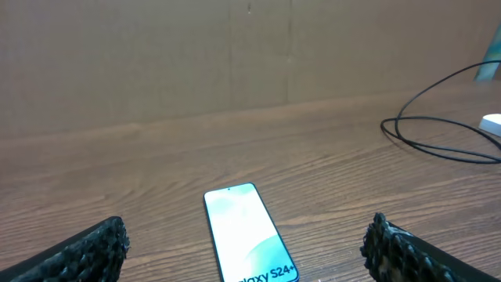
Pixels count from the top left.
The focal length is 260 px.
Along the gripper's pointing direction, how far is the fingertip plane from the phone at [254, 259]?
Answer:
11.4 centimeters
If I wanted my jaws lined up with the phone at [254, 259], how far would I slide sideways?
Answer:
Right: 0.4 centimeters
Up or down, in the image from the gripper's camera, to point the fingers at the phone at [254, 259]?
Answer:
Down
